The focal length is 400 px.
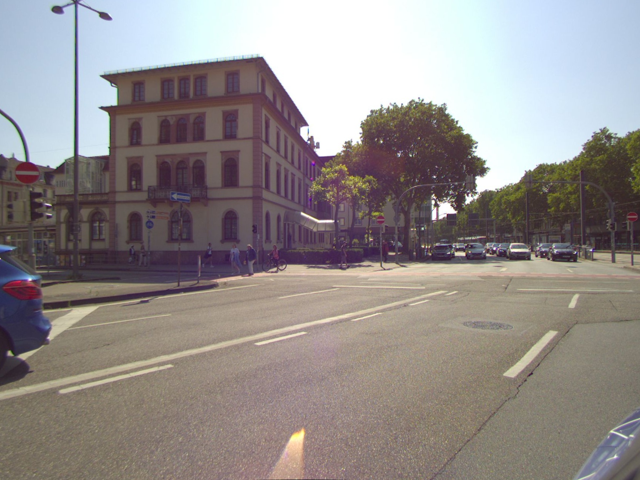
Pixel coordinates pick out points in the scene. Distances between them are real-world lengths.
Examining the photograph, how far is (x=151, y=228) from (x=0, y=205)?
64763 mm

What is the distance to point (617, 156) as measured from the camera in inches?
2554

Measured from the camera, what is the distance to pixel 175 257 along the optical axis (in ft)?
105

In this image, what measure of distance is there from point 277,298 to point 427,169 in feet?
127

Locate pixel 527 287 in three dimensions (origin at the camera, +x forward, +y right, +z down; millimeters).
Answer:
(13191, 6727, 1473)

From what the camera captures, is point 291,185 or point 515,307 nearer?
point 515,307

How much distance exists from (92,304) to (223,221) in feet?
69.9

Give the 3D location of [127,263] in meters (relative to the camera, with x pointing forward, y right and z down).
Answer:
(33.11, -16.37, 1.95)

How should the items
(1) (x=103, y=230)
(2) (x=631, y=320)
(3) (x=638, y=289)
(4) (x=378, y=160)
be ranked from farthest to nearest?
(4) (x=378, y=160)
(1) (x=103, y=230)
(3) (x=638, y=289)
(2) (x=631, y=320)

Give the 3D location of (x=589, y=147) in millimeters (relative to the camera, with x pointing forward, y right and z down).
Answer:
(69620, 45877, -15278)

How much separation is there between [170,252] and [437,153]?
31193mm

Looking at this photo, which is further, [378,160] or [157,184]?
[378,160]

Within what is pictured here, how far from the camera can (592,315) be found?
314 inches

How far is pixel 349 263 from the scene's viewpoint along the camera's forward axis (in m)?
31.0

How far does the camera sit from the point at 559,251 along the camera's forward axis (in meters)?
33.2

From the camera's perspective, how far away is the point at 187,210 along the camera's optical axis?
32.0 m

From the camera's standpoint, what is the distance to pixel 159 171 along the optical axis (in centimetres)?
3290

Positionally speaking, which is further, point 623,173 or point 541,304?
point 623,173

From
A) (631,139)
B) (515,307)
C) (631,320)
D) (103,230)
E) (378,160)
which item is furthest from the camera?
(631,139)

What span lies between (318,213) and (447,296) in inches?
1767

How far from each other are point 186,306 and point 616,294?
37.8 ft

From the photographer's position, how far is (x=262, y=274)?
2177cm

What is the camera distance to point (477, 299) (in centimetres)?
1019
